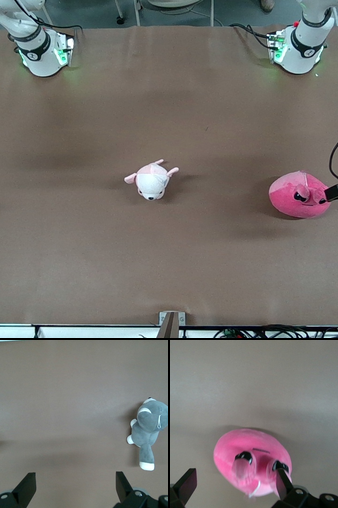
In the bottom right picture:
### Move the jaws to point at the toy at column 251, row 456: how far each way? Use cm. A rough figure will do. Tell me briefly.
Translate 2 centimeters right and 0 centimeters up.

### The toy at column 251, row 456: still ahead of the fingertips after they advance 19 centimeters in the direction they face? True or false?
False.

